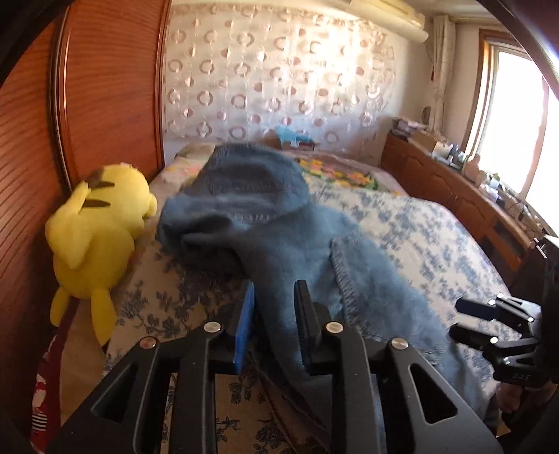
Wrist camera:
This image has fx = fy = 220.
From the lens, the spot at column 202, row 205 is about 22.7 centimetres away.
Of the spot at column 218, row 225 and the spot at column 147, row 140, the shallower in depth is the spot at column 218, row 225.
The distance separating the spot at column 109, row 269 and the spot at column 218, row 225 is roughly 36.4 centimetres.
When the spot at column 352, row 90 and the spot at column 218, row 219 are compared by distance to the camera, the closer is the spot at column 218, row 219.
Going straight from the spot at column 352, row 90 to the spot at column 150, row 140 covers 179.2 centimetres.
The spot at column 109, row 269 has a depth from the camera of 36.8 centimetres.
